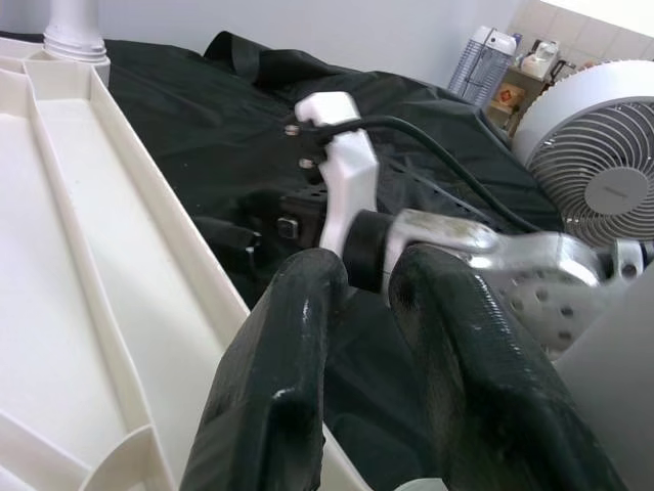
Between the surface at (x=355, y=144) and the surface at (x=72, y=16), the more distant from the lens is the surface at (x=72, y=16).
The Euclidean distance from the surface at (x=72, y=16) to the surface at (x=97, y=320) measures 30.6 cm.
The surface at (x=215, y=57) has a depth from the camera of 65.9 cm.
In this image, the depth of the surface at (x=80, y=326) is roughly 17.3 cm.
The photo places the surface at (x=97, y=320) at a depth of 17.2 cm.
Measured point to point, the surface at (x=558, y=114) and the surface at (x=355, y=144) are 55.9 cm apart.
